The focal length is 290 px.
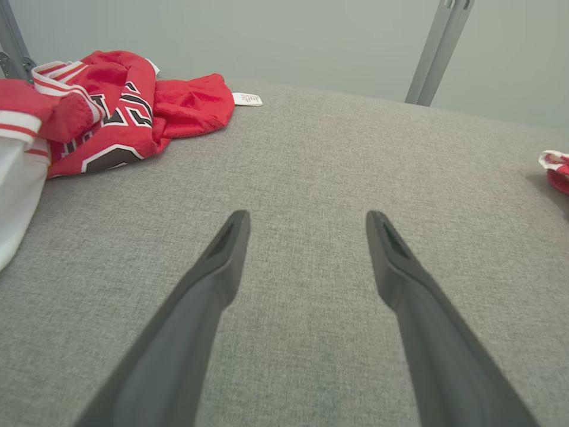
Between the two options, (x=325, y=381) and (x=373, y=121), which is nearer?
(x=325, y=381)

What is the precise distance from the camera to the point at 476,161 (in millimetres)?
268

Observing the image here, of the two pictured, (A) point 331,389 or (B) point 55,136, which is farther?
(B) point 55,136

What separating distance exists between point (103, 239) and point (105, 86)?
15.3 cm

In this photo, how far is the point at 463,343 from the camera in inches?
2.44

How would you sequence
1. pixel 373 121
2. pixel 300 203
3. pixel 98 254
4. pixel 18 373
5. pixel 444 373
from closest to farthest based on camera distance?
pixel 444 373
pixel 18 373
pixel 98 254
pixel 300 203
pixel 373 121

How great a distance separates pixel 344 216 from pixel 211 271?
0.14 m

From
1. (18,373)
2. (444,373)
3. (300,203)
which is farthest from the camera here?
(300,203)

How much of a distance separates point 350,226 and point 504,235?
0.12 meters

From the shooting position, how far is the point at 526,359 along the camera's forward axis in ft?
0.47

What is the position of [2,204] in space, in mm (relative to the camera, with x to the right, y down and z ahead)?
(-154, -5, 159)

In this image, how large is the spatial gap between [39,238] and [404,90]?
2.412 feet

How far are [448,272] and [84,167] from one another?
0.829 ft

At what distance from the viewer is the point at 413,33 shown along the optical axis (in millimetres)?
588

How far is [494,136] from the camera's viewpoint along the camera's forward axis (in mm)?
316

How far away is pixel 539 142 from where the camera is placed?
0.32m

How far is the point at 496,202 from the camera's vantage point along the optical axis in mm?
225

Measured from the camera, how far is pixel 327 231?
0.19m

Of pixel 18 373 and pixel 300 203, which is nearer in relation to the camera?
pixel 18 373

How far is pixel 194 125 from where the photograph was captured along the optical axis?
9.92 inches

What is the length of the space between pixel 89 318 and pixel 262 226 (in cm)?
10.2

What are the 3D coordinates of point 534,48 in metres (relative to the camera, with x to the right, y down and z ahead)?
(0.548, -0.362, 0.575)

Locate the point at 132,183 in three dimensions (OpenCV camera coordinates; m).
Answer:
(-0.107, -0.021, 0.208)
